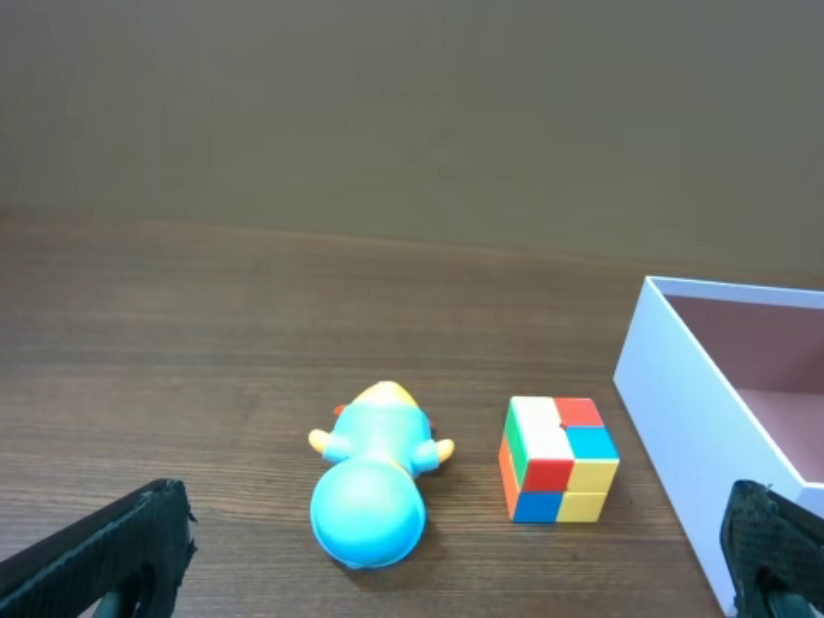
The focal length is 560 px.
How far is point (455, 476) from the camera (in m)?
0.328
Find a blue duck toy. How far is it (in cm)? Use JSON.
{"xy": [368, 514], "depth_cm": 24.7}
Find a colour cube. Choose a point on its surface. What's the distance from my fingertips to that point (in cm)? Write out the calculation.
Where the fingertips would meet: pixel (454, 508), depth ≈ 9.5 cm
Colour cube: pixel (558, 455), depth ≈ 28.2 cm
Ahead = object depth - fingertip depth = 28.2 - 9.5 = 18.7 cm
Right of the fingertips ≈ 5.1 cm
Down from the fingertips ≈ 4.0 cm
Straight-line distance = √(ahead² + right² + down²) = √(18.7² + 5.1² + 4.0²) = 19.8 cm
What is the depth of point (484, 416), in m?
0.379
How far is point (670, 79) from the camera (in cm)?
55.2
